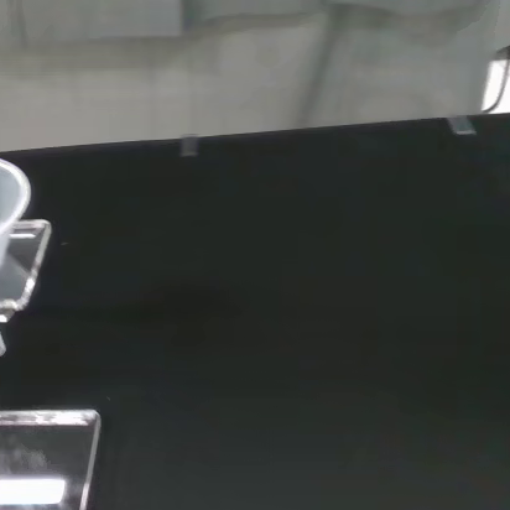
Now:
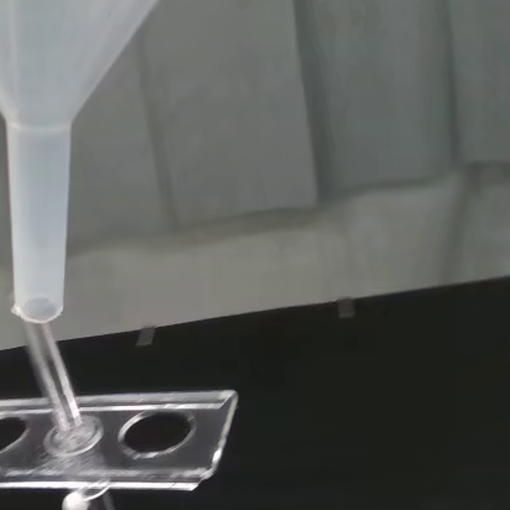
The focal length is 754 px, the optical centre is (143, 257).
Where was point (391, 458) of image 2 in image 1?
[222, 294]
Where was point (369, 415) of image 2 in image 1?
[207, 252]
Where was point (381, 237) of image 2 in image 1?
[248, 73]
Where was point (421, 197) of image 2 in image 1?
[290, 33]
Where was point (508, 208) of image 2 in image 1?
[372, 50]
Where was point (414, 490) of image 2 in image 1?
[238, 325]
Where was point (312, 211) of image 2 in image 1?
[180, 39]
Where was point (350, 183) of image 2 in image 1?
[221, 12]
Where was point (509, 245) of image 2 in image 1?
[369, 89]
